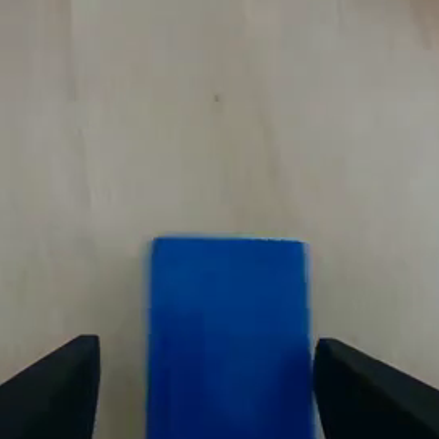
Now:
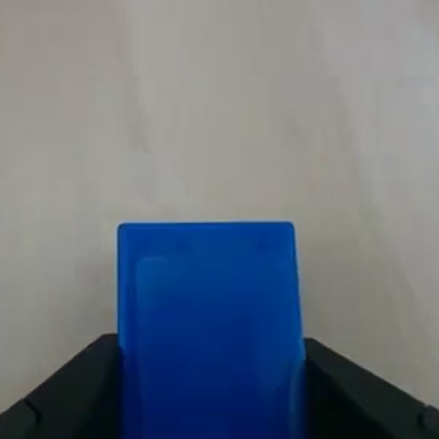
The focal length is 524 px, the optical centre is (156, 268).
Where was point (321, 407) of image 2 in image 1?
on the gripper
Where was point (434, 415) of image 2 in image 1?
on the gripper
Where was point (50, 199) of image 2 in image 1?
out of view
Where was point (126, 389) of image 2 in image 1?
moved
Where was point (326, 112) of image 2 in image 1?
[244, 84]
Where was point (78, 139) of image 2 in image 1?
[14, 89]
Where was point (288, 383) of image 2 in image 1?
on the gripper
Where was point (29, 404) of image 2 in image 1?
on the gripper
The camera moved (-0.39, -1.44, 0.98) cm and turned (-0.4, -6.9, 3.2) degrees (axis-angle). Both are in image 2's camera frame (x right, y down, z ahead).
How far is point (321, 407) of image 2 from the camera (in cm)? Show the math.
In image 1: it moves with the camera, so can't triangulate
Depth ≈ 8.7 cm
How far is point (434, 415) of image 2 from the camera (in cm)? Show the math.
In image 1: it moves with the camera, so can't triangulate
Depth ≈ 7.1 cm
